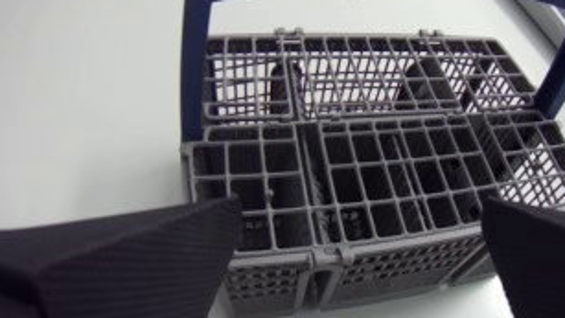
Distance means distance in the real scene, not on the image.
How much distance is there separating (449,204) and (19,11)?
544mm

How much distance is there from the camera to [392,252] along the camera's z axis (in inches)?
7.51

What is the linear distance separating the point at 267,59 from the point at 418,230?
0.430 ft

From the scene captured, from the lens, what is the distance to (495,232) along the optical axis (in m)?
0.100

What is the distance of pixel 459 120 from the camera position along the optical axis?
22.3 centimetres

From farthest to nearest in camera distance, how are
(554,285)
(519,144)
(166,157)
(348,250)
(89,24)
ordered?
1. (89,24)
2. (166,157)
3. (519,144)
4. (348,250)
5. (554,285)

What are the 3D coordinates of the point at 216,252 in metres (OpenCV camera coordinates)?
(-0.017, 0.024, 0.104)

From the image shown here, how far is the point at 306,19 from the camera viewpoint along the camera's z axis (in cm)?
46.0

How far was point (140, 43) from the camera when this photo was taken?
0.420 m

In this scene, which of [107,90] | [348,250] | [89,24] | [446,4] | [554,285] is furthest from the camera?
[446,4]

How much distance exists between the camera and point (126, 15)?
1.464 ft

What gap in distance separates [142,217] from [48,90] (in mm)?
368

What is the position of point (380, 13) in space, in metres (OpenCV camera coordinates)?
(0.117, -0.178, 0.477)

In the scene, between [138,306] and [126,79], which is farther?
[126,79]

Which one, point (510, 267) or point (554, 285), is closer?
point (554, 285)

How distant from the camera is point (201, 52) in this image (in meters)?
0.160

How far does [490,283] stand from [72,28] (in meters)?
0.497

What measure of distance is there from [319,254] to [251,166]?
0.190 feet

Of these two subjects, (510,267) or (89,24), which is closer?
(510,267)

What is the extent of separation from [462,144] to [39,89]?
392 millimetres

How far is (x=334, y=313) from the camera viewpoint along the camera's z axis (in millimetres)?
275

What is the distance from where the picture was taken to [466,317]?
271 mm

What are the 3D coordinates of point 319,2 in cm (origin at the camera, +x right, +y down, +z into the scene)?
(4.1, -19.0, 48.2)
